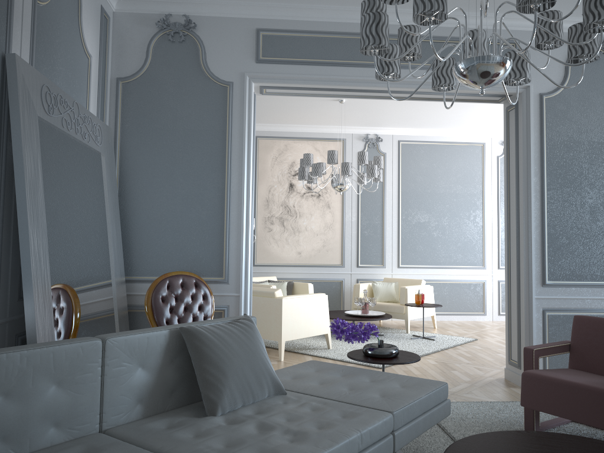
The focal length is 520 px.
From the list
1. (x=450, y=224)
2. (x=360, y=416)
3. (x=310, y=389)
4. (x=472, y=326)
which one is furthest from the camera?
(x=450, y=224)

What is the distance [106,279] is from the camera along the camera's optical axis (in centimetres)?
319

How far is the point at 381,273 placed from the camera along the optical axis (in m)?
7.43

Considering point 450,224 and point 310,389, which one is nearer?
point 310,389

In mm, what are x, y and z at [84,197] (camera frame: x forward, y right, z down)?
(2926, -1219, -112)

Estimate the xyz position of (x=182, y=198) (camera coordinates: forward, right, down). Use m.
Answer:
(3.69, -0.84, -0.13)

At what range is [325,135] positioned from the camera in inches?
295

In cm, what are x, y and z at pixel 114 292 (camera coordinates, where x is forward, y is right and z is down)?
(332, -119, 48)

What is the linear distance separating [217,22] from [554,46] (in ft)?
7.67

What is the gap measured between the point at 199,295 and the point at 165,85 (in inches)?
59.6

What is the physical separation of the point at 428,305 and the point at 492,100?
2519 mm

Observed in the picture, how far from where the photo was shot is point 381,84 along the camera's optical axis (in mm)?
3855

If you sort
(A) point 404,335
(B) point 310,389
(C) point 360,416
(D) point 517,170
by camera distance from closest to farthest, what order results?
(C) point 360,416
(B) point 310,389
(D) point 517,170
(A) point 404,335

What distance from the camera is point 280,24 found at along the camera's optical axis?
3.82 m

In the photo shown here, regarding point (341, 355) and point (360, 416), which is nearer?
point (360, 416)

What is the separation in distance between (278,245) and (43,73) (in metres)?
4.97

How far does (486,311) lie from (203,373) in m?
6.37

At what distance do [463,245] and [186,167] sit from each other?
16.5 ft

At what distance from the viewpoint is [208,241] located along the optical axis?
3.69m

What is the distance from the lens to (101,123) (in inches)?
132

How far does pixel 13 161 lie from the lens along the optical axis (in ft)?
7.09

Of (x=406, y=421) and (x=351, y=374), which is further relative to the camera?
(x=351, y=374)

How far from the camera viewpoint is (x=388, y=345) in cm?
300
